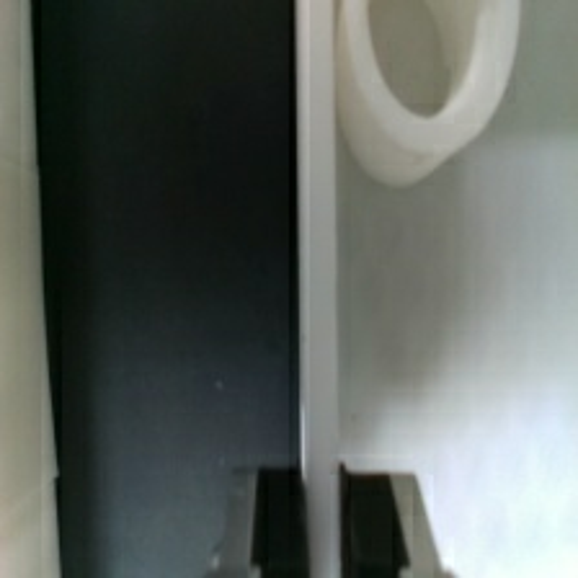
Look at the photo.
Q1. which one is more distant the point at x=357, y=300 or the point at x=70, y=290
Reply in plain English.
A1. The point at x=70, y=290 is the farther one.

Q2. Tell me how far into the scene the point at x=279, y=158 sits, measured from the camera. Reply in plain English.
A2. I'd say 0.119 meters.

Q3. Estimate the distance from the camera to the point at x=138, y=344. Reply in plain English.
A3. It's about 0.120 meters away.

